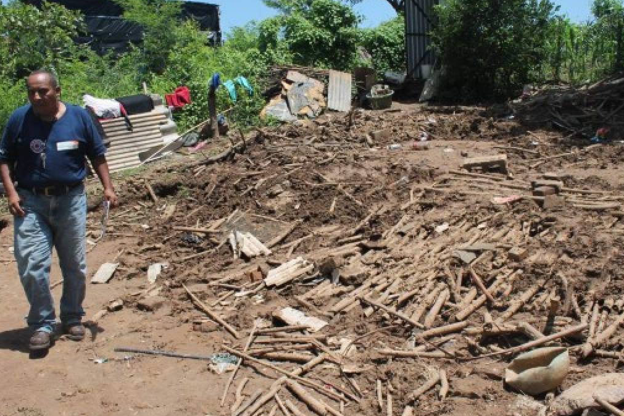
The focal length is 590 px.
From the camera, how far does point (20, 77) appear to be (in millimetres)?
17429

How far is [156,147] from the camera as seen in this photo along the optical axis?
1257 centimetres

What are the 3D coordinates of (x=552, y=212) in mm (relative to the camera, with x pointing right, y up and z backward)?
(2717, -45, -6732)

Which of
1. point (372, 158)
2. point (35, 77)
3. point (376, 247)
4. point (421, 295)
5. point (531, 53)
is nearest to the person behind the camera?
point (35, 77)

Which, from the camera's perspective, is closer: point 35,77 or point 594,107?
point 35,77

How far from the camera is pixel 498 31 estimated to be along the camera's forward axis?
16597 mm

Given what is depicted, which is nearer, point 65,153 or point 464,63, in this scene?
point 65,153

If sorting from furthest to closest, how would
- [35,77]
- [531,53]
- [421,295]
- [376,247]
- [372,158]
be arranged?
1. [531,53]
2. [372,158]
3. [376,247]
4. [421,295]
5. [35,77]

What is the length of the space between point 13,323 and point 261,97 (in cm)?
1197

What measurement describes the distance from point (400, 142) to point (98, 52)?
20.8m

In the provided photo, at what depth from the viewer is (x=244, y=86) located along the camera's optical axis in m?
15.8

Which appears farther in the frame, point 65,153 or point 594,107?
point 594,107

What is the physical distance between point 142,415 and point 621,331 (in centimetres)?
342

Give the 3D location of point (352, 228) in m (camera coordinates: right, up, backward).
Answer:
(0.50, -0.24, -7.28)

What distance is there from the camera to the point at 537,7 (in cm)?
1657

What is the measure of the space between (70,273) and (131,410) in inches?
55.9

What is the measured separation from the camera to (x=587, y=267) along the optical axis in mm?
5202

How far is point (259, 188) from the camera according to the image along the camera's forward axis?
29.0ft

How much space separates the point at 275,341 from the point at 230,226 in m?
3.12

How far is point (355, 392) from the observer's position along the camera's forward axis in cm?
408

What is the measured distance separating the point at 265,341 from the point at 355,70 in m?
16.1

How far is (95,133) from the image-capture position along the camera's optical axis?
480cm

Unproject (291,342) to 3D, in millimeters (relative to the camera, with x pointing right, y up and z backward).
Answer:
(-165, -1084, -4825)
